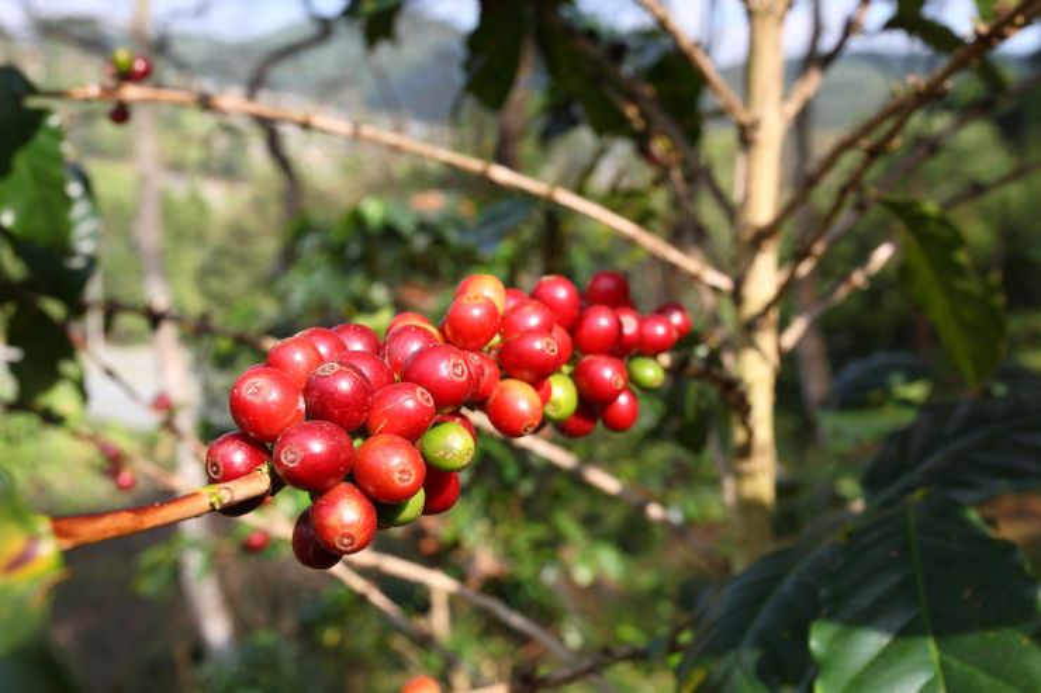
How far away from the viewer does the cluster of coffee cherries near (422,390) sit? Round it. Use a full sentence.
The camera is separated from the cluster of coffee cherries near (422,390) by 7 inches.
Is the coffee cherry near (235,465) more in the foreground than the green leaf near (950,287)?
Yes
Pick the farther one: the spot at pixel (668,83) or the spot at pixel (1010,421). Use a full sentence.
Ranking the spot at pixel (668,83) and the spot at pixel (1010,421) by depth, the farther comes out as the spot at pixel (668,83).
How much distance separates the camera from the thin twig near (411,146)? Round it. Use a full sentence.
From the viewpoint of this photo, the thin twig near (411,146) is 12 inches away.
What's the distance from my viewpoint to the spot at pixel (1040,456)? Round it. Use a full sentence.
From where the picture was taken, the spot at pixel (1040,456) is about 12 inches away.
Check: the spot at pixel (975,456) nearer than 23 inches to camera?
Yes
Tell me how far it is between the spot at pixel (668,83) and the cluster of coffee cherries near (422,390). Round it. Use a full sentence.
A string stretched from the spot at pixel (668,83) to the cluster of coffee cherries near (422,390) would measure 12 inches.
